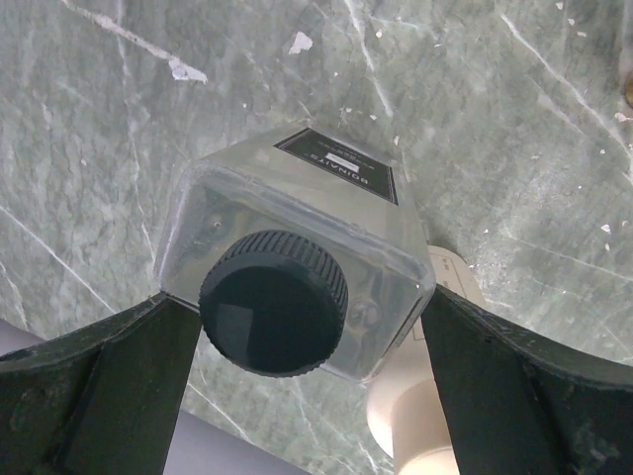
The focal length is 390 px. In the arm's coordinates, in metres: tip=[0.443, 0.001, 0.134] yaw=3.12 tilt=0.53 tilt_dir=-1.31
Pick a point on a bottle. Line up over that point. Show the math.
Bottle: pixel (293, 242)
Going straight down, the gripper lands at: (318, 288)
Offset right in the picture ≈ 0.002 m
Offset up in the picture ≈ 0.037 m
Picture right, in the arm's axes = (cos(yaw), sin(yaw)) = (cos(3.12), sin(3.12)) = (-1.000, 0.022)
Picture up, in the arm's axes = (-sin(yaw), cos(yaw)) = (-0.022, -1.000)
Move = offset right × picture right + offset up × picture up = 0.002 × (-1.000, 0.022) + 0.037 × (-0.022, -1.000) = (-0.003, -0.037) m
New position = tip + move = (0.443, 0.001) + (-0.003, -0.037) = (0.440, -0.036) m
Length of the move = √((-0.003)² + (-0.037)²) = 0.037 m
Lined up already (within 0.02 m)? 0.037 ≥ 0.02, so no
